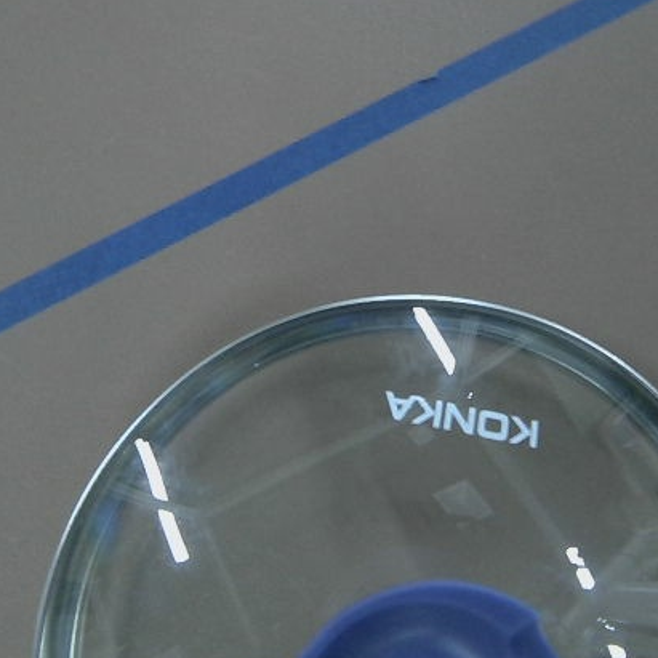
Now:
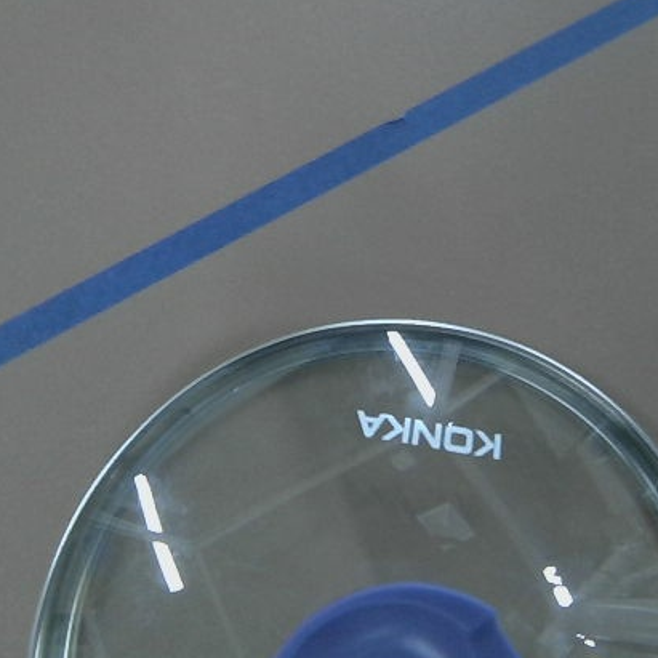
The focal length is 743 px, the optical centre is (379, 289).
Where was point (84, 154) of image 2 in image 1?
[109, 107]
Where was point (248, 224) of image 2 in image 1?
[276, 182]
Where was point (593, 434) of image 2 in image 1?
[624, 402]
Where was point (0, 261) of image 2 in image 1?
[23, 215]
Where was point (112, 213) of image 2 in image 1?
[138, 168]
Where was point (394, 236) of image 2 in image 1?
[425, 197]
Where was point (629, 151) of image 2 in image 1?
out of view
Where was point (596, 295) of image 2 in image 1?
[630, 261]
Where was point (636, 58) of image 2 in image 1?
out of view
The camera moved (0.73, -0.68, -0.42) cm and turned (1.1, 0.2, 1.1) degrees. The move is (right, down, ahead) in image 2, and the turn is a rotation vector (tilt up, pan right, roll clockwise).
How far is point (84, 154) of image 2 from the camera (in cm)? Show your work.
In image 1: (109, 107)
Lens distortion: small
With the camera's turn undone = (109, 107) rotated by (-1.1, -0.2, -1.1) degrees = (104, 127)
Disparity in y = 127 - 154 = -27 px
Pixels from centre = 127 - 289 = -162 px
Depth = (focal length × move down - pixels from centre × move ahead) / disparity = (743 × (-0.68) - (-162) × (-0.42)) / (-27) = (-505.24 - 68.04) / (-27) = -573.28 / (-27) = 21.2 cm
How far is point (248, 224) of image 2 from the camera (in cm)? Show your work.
In image 1: (276, 182)
Lens distortion: small
With the camera's turn undone = (276, 182) rotated by (-1.1, -0.2, -1.1) degrees = (272, 198)
Disparity in y = 198 - 224 = -26 px
Pixels from centre = 198 - 289 = -91 px
Depth = (focal length × move down - pixels from centre × move ahead) / disparity = (743 × (-0.68) - (-91) × (-0.42)) / (-26) = (-505.24 - 38.22) / (-26) = -543.46 / (-26) = 20.9 cm
